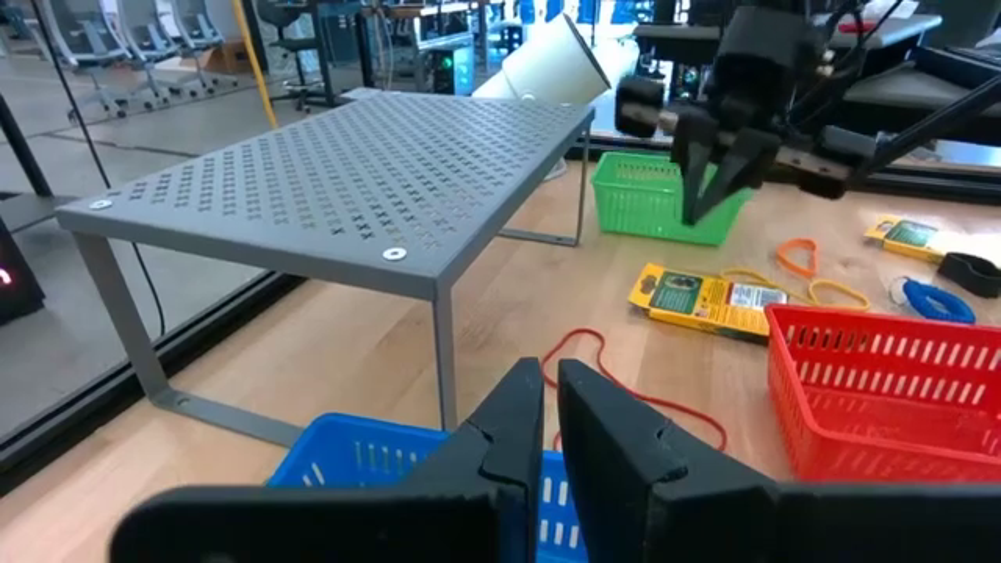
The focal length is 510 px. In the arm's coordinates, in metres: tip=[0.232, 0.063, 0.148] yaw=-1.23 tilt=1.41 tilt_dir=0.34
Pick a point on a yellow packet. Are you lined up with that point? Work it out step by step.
Yellow packet: at (706, 297)
Spot straight below the gripper: below the picture
Offset right in the picture ~ 0.152 m
Offset up in the picture ~ 0.267 m
Picture right, in the arm's axes = (cos(yaw), sin(yaw)) = (cos(-1.23), sin(-1.23)) = (0.334, -0.942)
Picture up, in the arm's axes = (-sin(yaw), cos(yaw)) = (0.942, 0.334)
Move = offset right * picture right + offset up * picture up = 0.152 * (0.334, -0.942) + 0.267 * (0.942, 0.334) = (0.302, -0.054) m
Goal = tip + move = (0.232, 0.063) + (0.302, -0.054) = (0.534, 0.009) m
Distance to move = sqrt(0.302**2 + (-0.054)**2) = 0.307 m
Lined up (within 0.02 m)? 0.307 >= 0.02, so no
